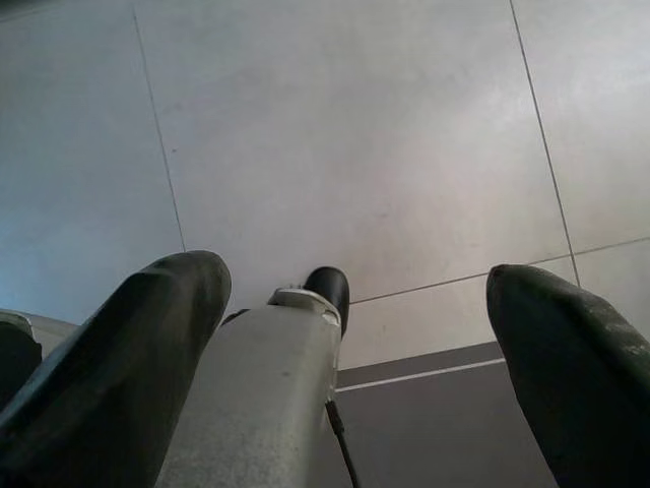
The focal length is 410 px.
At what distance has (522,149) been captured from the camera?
602 millimetres

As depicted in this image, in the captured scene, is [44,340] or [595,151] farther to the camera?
[595,151]

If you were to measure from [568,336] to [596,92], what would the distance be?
66.9 cm

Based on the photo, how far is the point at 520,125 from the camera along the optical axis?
601 millimetres

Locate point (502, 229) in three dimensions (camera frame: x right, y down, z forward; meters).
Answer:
(0.261, -0.015, 0.605)

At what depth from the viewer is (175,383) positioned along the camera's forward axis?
0.245 ft

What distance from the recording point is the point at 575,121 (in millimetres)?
594

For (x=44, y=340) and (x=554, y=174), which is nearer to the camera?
(x=44, y=340)

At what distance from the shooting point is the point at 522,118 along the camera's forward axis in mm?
601

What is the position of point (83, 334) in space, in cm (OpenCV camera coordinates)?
(-3.6, 1.4, 6.1)

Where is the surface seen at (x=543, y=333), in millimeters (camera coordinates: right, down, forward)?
(41, 18, 76)

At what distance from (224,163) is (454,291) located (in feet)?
1.306

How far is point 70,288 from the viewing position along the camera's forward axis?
0.648 meters

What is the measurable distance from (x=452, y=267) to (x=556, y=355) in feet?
1.826

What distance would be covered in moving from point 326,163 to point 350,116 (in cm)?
7.8

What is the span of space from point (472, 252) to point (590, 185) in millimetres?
194

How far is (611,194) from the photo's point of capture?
1.942ft

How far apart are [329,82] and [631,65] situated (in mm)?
431

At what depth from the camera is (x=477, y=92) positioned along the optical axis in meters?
0.604

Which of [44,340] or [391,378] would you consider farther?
[391,378]

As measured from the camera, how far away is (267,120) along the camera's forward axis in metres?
0.623
